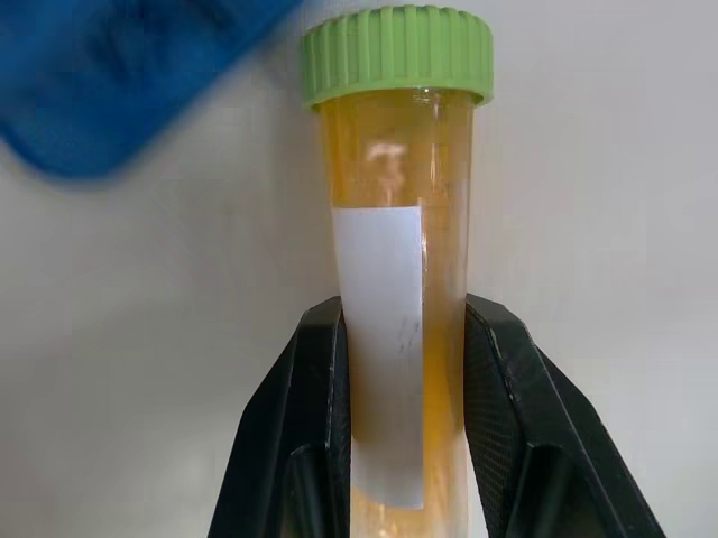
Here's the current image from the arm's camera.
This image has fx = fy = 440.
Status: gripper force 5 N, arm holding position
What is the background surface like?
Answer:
A plain, pale grey-white surface
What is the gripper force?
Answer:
5 N
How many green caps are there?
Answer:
One
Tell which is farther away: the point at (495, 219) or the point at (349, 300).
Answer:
The point at (495, 219).
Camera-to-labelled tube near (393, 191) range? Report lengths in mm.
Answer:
About 73mm.
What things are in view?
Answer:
A capped tube, a blurry blue object and black gripper fingers
